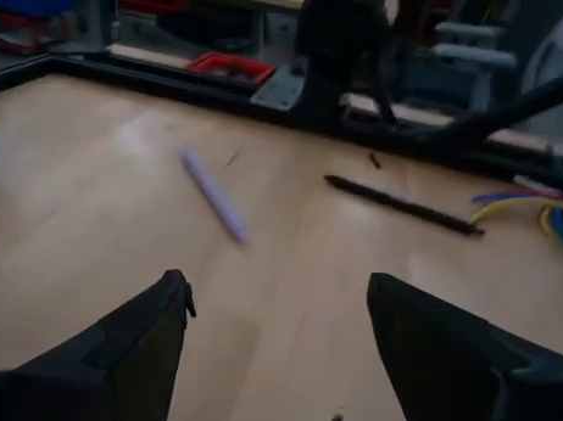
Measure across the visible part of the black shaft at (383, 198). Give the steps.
Physical span ≈ 14.2 cm
Opposite edges: (324, 177), (481, 234)
Span in pixels = √((481 - 324)² + (234 - 177)²) = 167 px
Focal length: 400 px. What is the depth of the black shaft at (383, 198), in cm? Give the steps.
Distance from the camera = focal length × physical span / span in pixels = 400 × 14.2 / 167 = 34.0 cm
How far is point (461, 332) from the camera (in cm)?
7.0
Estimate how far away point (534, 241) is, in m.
0.337
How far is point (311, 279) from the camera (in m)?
0.269
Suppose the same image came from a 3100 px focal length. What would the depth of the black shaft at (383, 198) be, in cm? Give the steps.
Distance from the camera = focal length × physical span / span in pixels = 3100 × 14.2 / 167 = 263.6 cm
